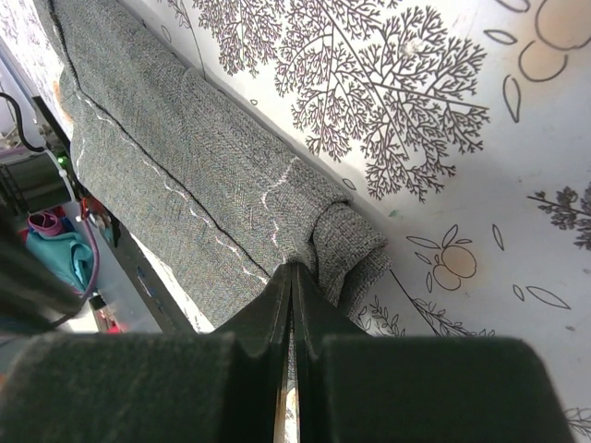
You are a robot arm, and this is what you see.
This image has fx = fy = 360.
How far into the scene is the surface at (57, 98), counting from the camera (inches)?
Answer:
The distance between the lens and the surface at (57, 98) is 13.8 in.
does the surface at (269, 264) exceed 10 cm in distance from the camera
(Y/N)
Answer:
Y
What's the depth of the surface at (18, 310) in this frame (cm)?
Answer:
The distance between the lens and the surface at (18, 310) is 9.5 cm.
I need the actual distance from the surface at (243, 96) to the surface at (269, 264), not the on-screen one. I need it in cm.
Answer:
Going straight from the surface at (243, 96) to the surface at (269, 264) covers 7.1 cm.
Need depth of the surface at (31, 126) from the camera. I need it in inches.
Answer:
The surface at (31, 126) sits 21.0 in from the camera.
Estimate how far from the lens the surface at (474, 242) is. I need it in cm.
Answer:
Along the camera's viewing axis, the surface at (474, 242) is 9.5 cm out.
